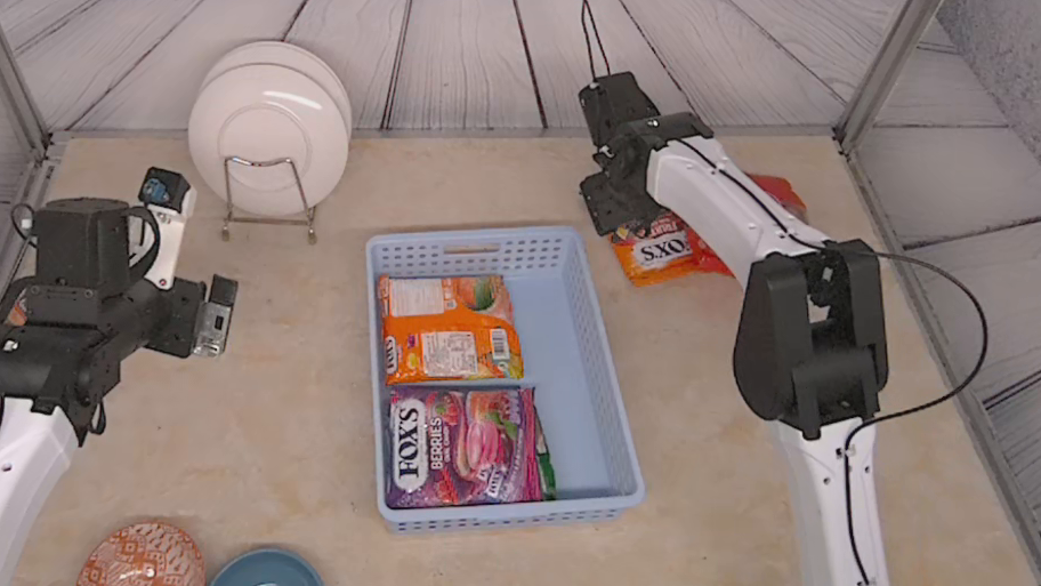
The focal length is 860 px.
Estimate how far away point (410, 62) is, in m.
1.17
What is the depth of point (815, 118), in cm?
126.5
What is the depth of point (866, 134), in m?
1.24
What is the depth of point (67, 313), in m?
0.58
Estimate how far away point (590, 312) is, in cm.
95.4
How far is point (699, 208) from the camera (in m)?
0.73
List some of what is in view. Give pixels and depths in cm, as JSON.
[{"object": "green Fox's spring tea bag", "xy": [545, 464], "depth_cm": 88.2}, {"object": "wire plate stand", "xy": [309, 223], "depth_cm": 110.4}, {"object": "white plate", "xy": [268, 123], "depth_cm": 103.2}]
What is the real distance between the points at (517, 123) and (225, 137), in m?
0.45
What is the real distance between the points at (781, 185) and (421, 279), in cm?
49.0
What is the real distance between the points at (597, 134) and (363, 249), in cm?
29.8
